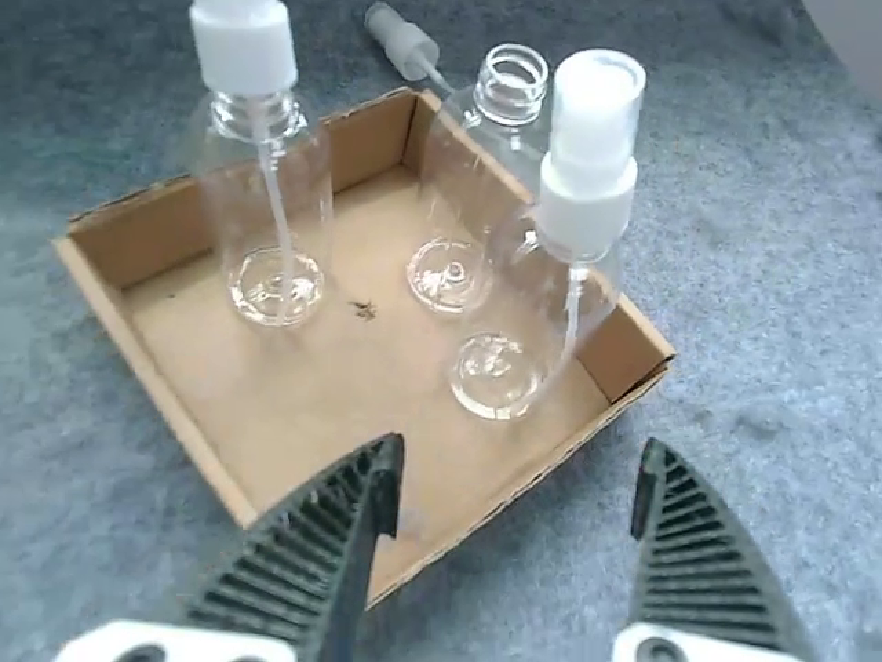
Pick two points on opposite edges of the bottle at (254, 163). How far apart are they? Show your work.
Actual size ≈ 3.9 cm
Edge pixels: (192, 163), (330, 163)
Apparent size = 330 − 192 = 138 px
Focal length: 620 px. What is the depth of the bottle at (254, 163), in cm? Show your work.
Depth = focal length × actual size ÷ apparent size = 620 × 3.9 ÷ 138 = 17.5 cm
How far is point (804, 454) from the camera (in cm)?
26.5
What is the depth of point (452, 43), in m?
0.34
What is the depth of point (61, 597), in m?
0.19
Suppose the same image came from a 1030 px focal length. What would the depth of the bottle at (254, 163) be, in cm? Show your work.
Depth = focal length × actual size ÷ apparent size = 1030 × 3.9 ÷ 138 = 29.1 cm
